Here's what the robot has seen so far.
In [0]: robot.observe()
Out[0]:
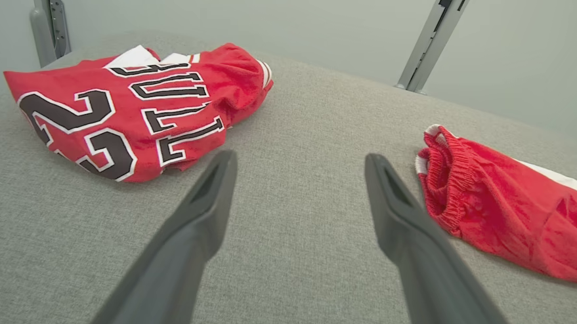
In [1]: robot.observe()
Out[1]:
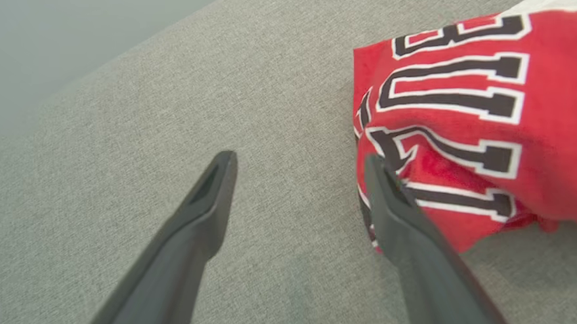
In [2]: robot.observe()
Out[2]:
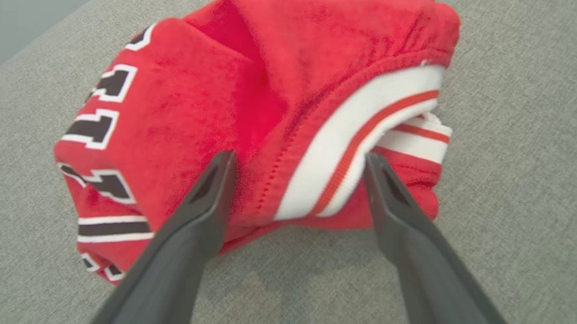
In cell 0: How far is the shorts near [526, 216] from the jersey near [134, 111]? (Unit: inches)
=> 13.1 inches
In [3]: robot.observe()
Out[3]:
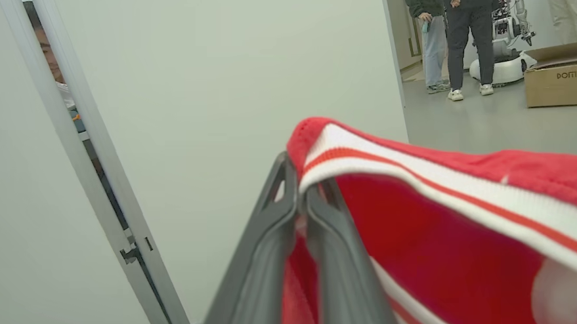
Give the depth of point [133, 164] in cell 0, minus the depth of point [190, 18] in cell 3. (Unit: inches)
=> -17.2 inches
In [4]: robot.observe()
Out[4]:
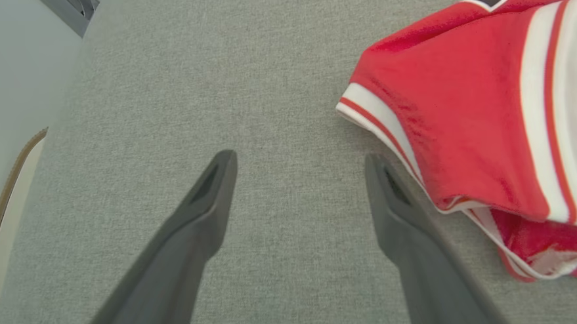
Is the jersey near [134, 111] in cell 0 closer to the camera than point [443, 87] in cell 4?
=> no
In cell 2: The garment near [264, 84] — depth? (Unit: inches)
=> 4.2 inches
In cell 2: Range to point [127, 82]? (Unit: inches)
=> 3.9 inches
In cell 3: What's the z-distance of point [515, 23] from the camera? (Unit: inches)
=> 114.0 inches
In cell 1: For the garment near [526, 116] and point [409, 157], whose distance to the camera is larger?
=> point [409, 157]
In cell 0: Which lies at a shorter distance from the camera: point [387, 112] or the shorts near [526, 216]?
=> the shorts near [526, 216]
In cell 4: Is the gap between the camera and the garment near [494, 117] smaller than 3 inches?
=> no
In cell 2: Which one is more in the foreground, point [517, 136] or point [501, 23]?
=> point [517, 136]
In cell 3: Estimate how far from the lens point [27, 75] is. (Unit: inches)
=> 22.1 inches
